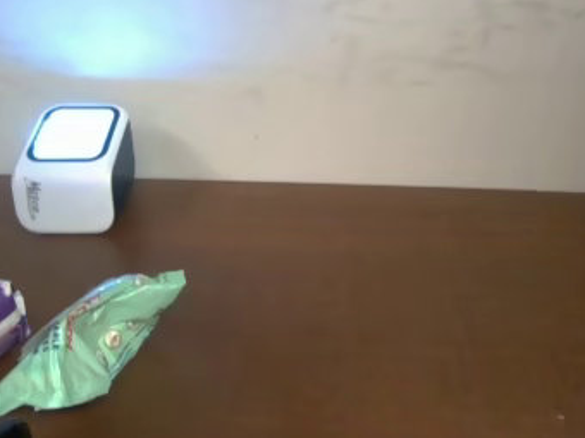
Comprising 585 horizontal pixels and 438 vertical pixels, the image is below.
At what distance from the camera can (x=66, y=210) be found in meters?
0.516

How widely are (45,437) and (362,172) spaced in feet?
1.368

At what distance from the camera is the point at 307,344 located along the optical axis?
38.4cm

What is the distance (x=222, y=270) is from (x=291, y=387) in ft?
0.500

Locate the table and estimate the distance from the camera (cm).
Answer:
[456,318], 40.8 cm

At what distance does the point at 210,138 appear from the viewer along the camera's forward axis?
62.0cm

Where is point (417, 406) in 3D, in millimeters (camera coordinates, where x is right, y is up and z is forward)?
(76, -114, 330)

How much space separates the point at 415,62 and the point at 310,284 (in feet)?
0.859

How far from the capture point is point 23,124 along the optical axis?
632 mm

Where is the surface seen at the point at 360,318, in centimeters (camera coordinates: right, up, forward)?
(5.1, -7.4, 41.0)

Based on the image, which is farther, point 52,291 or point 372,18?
point 372,18

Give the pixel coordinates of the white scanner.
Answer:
(74, 164)

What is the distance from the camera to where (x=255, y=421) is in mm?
321

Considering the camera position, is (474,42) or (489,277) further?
(474,42)

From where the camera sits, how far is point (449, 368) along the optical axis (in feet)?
1.180

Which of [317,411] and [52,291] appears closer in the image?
[317,411]

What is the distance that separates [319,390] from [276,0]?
1.250 ft

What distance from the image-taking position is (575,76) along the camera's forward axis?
554mm

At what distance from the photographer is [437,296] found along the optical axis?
1.425 ft
